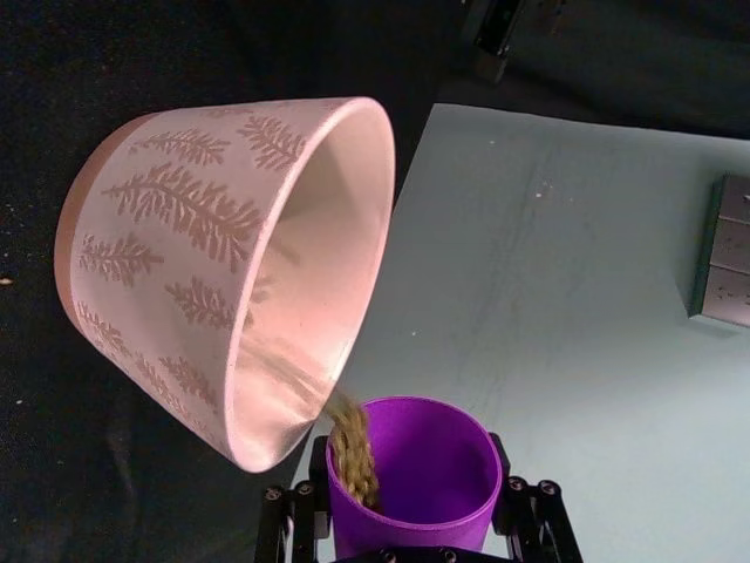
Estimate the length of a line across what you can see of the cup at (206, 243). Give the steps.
Actual span ~ 13.5 cm
Opposite edges: (71, 189), (366, 307)
Apparent span = sqrt((366 - 71)**2 + (307 - 189)**2) = 318 px
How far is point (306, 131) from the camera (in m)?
0.12
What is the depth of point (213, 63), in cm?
19.0
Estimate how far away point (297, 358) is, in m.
0.22
